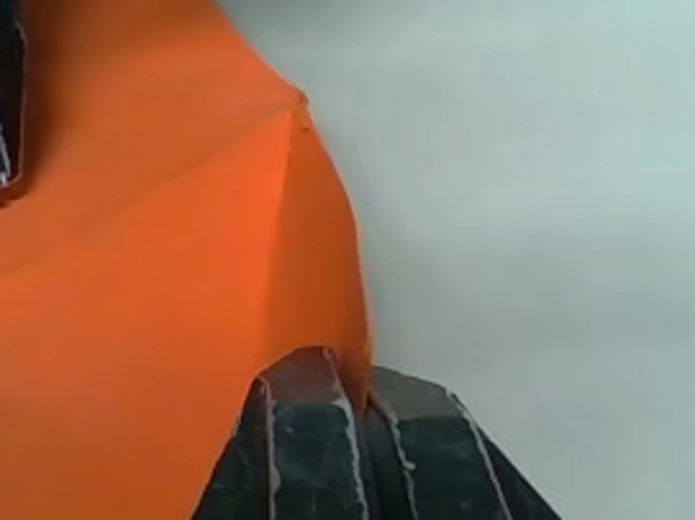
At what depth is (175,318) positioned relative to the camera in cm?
11.3

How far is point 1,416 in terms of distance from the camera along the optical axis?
0.103 metres

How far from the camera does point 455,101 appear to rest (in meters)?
0.151

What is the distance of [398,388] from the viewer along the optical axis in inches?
3.29

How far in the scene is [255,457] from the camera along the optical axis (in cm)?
7.3

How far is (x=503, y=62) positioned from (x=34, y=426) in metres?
0.094

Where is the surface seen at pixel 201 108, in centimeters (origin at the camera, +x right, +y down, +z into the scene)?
(-1.9, -2.0, 13.0)

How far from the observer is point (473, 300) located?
5.35 inches

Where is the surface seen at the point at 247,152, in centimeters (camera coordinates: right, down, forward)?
(-1.3, -1.4, 12.8)

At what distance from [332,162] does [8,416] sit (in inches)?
2.14

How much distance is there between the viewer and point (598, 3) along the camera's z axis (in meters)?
0.175

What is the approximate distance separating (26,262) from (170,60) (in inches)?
1.49

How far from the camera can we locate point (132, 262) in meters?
0.114

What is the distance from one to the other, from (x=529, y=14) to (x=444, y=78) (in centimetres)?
2.5

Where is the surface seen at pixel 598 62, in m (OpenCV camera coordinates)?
(0.041, -0.032, 0.168)

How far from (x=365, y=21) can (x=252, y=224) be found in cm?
4.6

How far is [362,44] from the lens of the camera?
5.88 inches
